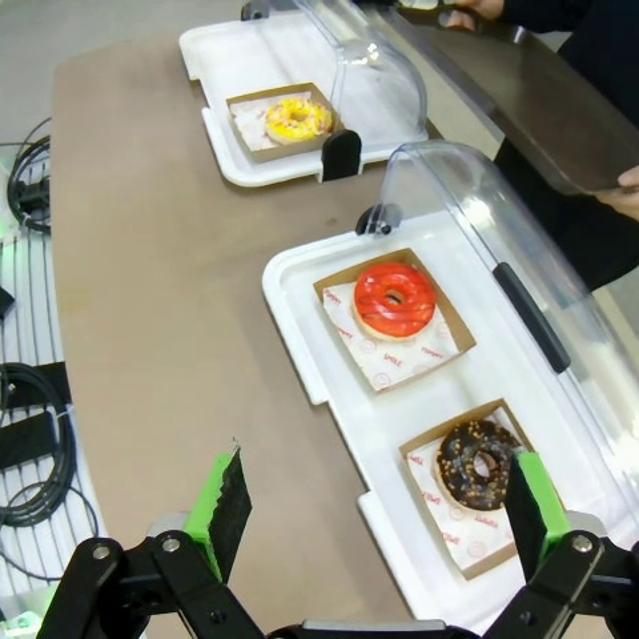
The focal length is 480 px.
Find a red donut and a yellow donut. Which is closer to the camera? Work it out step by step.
Red donut: pixel (394, 296), depth ~ 52.3 cm
Yellow donut: pixel (296, 119), depth ~ 64.5 cm
Depths: 52.3 < 64.5
Closer to the camera: red donut
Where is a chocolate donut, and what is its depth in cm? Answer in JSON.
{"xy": [482, 439], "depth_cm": 45.7}
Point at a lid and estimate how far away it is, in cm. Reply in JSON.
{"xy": [435, 179], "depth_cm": 41.0}
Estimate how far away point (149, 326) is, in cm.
49.8
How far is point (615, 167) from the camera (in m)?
0.470
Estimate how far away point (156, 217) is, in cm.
56.5
